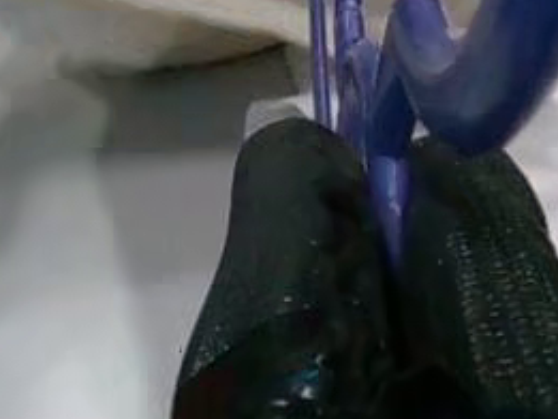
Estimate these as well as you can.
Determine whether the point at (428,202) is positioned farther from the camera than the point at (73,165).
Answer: No
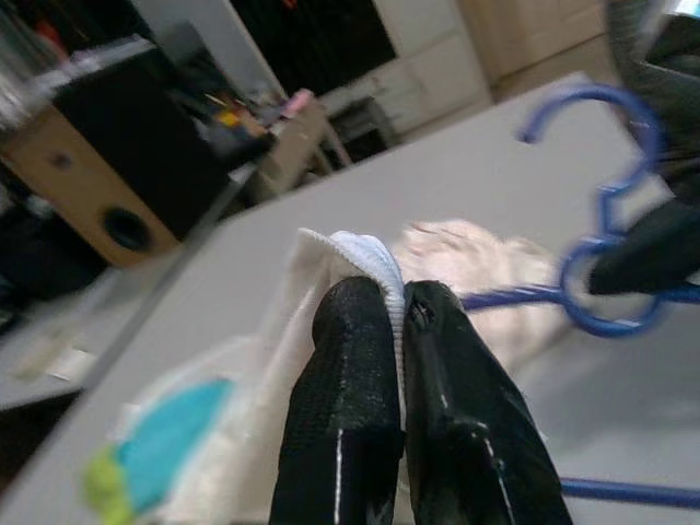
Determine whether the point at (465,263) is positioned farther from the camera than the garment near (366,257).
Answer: Yes
